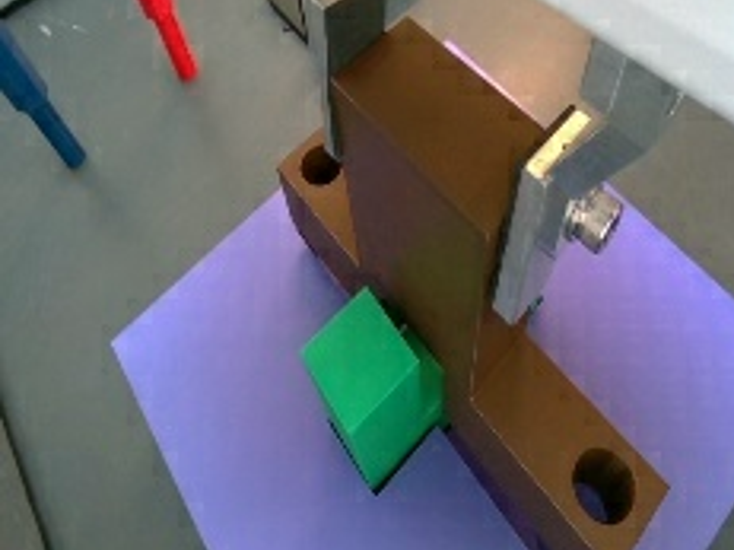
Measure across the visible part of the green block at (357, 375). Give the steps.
Actual span ≈ 5.9 cm
Edges: (316, 334), (420, 438)
Span in pixels = √((420 - 316)² + (438 - 334)²) = 147 px
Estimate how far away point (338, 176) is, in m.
0.257
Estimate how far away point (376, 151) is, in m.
0.147
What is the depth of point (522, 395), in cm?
18.6
